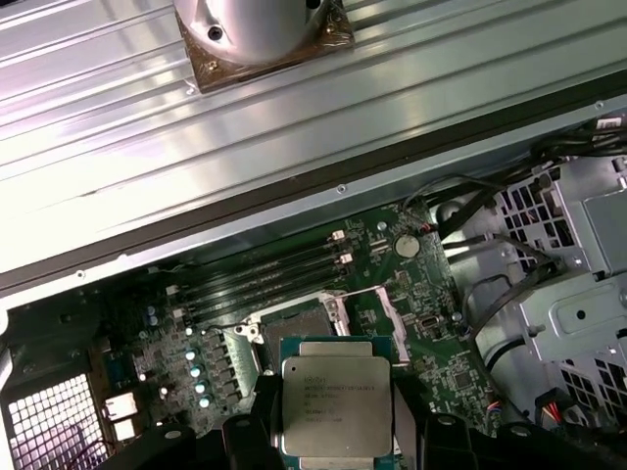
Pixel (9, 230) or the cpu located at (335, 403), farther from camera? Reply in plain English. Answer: Farther: pixel (9, 230)
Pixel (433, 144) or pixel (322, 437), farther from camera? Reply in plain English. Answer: Farther: pixel (433, 144)
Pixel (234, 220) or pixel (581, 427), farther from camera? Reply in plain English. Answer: Farther: pixel (581, 427)
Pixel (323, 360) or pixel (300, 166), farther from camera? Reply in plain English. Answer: Farther: pixel (300, 166)
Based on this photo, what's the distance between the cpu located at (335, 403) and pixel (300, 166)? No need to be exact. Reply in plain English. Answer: Looks like 261 millimeters.
